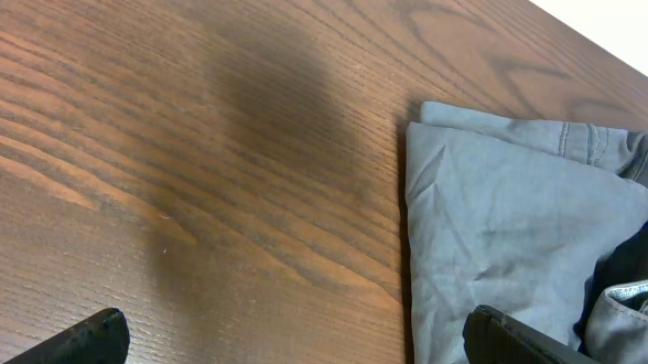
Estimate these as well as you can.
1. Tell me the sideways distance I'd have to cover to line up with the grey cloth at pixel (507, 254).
It's 6.1 inches right.
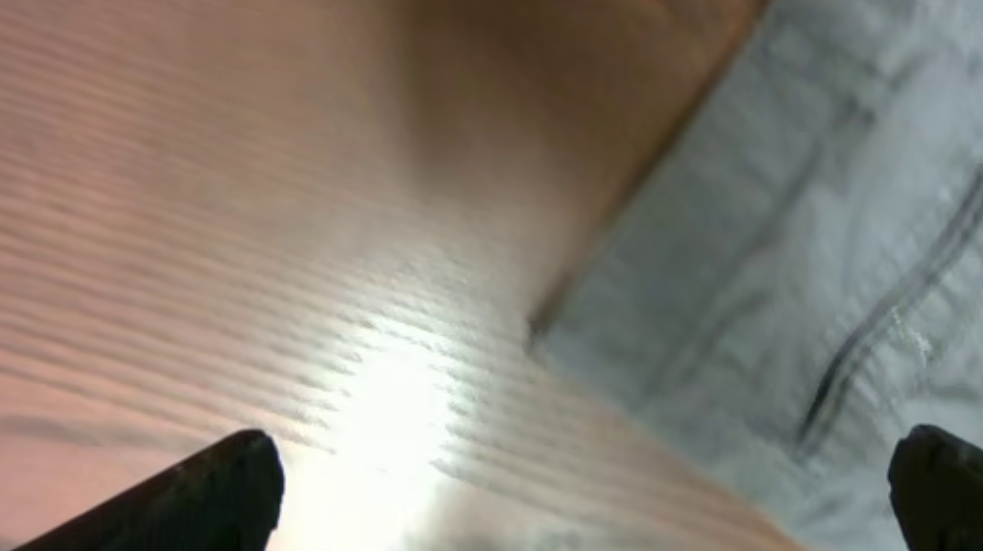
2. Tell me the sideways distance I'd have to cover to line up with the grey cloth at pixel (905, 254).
It's 4.7 inches right.
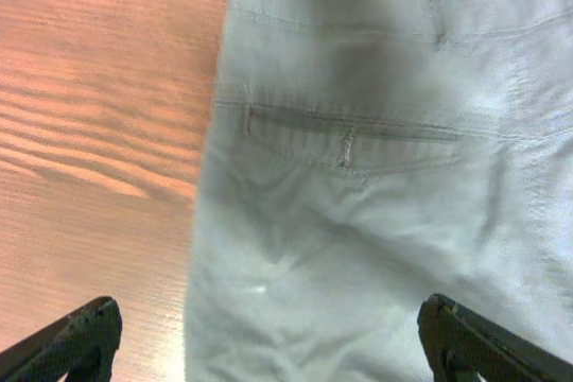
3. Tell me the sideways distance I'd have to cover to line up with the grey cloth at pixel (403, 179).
It's 3.3 inches right.
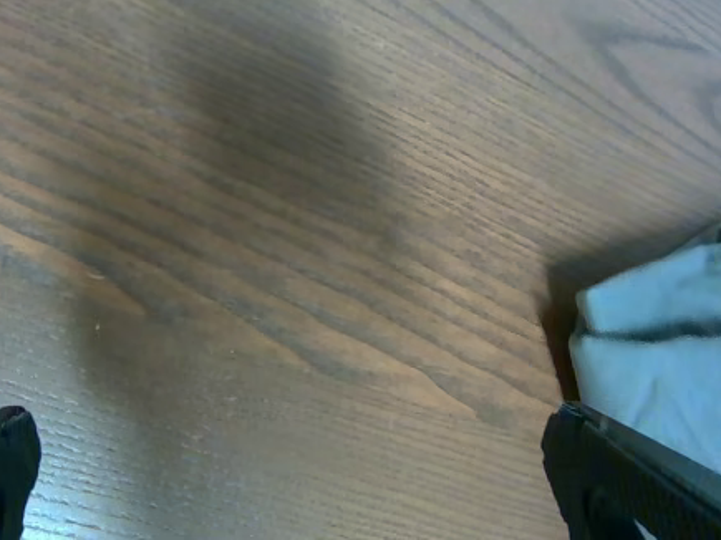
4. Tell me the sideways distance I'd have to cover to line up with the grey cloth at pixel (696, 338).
It's 8.4 inches right.
